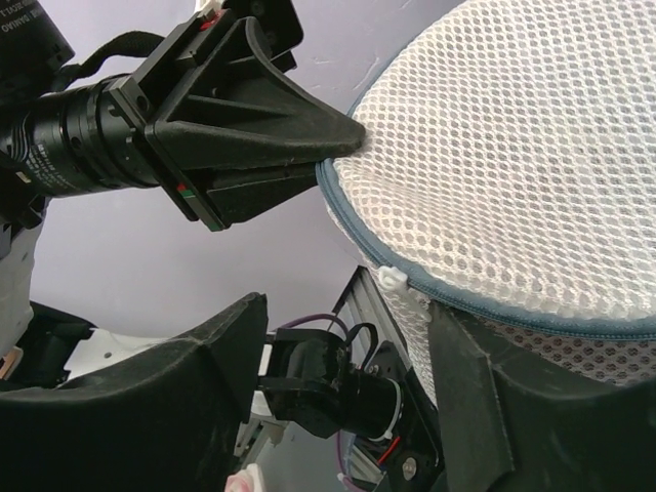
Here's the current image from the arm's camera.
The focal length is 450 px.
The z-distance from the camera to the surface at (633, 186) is 132 mm.
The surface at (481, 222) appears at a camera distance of 136 mm.
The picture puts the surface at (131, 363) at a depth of 91 mm.
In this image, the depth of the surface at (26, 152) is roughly 240 mm.
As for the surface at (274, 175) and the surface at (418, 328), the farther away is the surface at (274, 175).
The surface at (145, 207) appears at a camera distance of 663 mm.
